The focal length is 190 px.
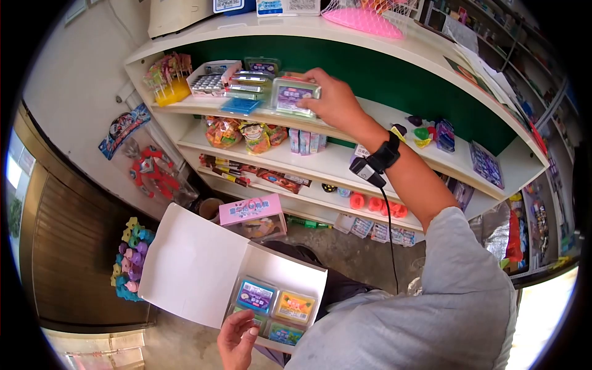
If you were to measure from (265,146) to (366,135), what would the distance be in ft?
1.267

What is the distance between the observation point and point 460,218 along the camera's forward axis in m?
0.228

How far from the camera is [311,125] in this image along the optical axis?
1.251 ft

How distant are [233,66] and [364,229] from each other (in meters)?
0.894

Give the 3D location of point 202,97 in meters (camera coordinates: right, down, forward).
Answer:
(-0.270, -0.264, 0.444)

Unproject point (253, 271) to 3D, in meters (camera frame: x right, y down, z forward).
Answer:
(-0.124, 0.225, 0.488)

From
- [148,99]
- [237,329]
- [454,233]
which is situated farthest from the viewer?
[148,99]

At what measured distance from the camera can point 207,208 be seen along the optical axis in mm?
905

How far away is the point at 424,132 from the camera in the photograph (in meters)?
0.364

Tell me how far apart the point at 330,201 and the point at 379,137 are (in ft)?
1.713

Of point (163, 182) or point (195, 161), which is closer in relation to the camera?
point (163, 182)

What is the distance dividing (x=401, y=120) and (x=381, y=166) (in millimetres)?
200

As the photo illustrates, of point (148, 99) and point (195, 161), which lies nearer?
point (148, 99)

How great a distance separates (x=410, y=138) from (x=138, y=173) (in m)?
0.903

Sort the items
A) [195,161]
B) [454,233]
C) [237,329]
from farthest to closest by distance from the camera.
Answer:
[195,161]
[237,329]
[454,233]

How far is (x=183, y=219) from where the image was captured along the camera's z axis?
0.366 m

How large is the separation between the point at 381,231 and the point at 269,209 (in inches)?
23.56

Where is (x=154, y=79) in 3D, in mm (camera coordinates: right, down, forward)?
(-397, -308, 346)

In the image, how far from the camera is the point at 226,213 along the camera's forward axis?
0.714 metres

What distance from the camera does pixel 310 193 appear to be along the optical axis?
794 millimetres

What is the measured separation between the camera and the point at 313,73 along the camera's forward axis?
0.302 m

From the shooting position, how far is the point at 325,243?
102.1 cm
